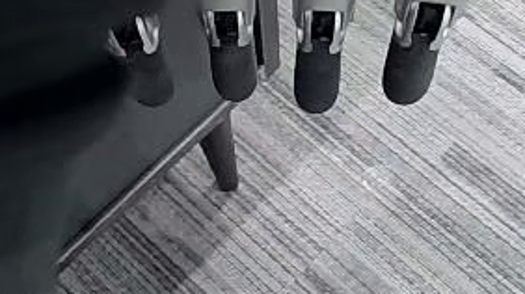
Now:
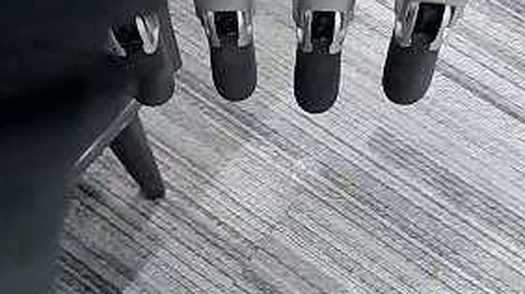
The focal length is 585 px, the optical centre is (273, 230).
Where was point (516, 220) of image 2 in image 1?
out of view
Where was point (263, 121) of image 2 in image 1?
[339, 126]
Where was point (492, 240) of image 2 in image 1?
out of view
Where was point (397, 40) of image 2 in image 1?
on the gripper
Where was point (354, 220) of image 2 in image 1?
[421, 233]
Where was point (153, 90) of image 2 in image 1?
on the gripper
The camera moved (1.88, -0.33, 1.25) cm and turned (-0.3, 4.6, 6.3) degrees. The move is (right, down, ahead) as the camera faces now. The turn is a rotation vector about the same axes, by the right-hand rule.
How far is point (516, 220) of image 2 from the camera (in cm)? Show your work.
Same point in image 1: out of view, so can't triangulate
Depth by eye: about 60.3 cm
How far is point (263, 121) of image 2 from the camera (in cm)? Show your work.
Same point in image 1: (339, 126)
Lens distortion: small
Without the rotation = (339, 126) rotated by (0.3, -4.6, -6.3) degrees = (280, 119)
Shift in x = 280 - 263 = 17 px
Pixels from centre = 280 - 273 = 7 px
Depth = (focal length * move right - pixels from centre * move ahead) / shift = (585 * 1.88 - 7 * 1.25) / 17 = (1099.8 - 8.75) / 17 = 1091.05 / 17 = 64.2 cm
